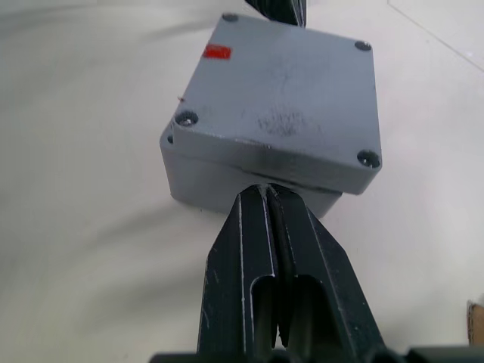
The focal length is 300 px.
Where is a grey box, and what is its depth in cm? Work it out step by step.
Position in the image: (280, 110)
Edge pixels: (179, 103), (378, 141)
Size in pixels = √((378 - 179)² + (141 - 103)²) = 203 px
Physical size ≈ 6.8 cm
Depth = focal length · physical size / size in pixels = 300 · 6.8 / 203 = 10.0 cm
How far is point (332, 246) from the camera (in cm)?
6.9
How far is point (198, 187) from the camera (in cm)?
12.1
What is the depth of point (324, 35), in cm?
13.3
